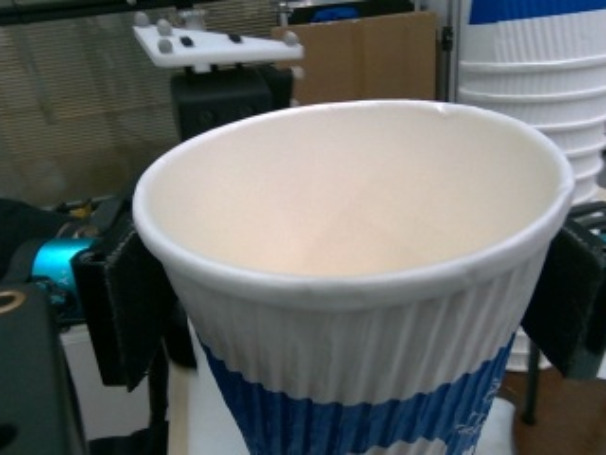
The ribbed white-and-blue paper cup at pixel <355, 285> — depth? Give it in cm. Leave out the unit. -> 5.1
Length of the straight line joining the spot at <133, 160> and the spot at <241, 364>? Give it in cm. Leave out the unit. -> 250.9
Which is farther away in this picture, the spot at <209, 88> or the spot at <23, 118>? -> spot at <23, 118>
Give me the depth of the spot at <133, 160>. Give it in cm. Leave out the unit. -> 234.9
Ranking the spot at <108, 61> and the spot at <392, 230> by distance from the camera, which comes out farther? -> spot at <108, 61>
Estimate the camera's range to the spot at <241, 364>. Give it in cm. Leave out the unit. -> 6.6
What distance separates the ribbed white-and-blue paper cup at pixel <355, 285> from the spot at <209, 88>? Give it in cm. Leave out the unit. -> 15.3
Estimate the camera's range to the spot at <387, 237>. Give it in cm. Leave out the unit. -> 11.2
